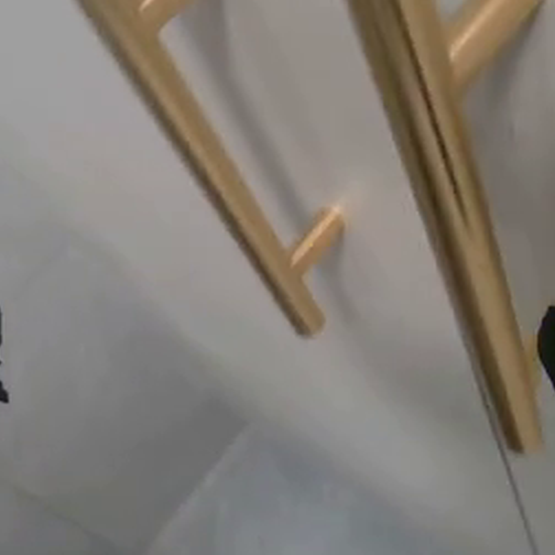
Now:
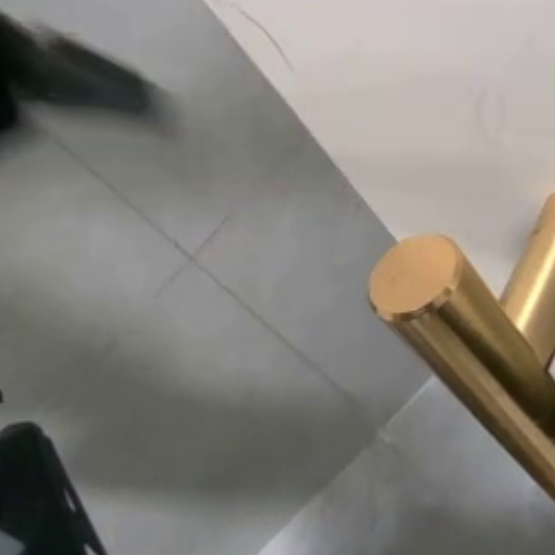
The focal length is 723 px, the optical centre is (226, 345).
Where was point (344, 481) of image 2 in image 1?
out of view
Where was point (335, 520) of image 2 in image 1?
out of view
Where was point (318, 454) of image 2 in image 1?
out of view
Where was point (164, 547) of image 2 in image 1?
out of view
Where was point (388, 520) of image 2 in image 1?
out of view
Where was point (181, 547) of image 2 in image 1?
out of view
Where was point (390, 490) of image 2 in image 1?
out of view
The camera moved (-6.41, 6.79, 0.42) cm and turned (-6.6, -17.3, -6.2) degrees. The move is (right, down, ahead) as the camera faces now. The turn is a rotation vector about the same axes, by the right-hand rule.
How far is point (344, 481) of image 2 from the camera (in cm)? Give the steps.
Same point in image 1: out of view, so can't triangulate
Depth ≈ 90.9 cm
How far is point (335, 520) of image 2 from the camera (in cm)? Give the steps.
Same point in image 1: out of view, so can't triangulate
Depth ≈ 92.5 cm
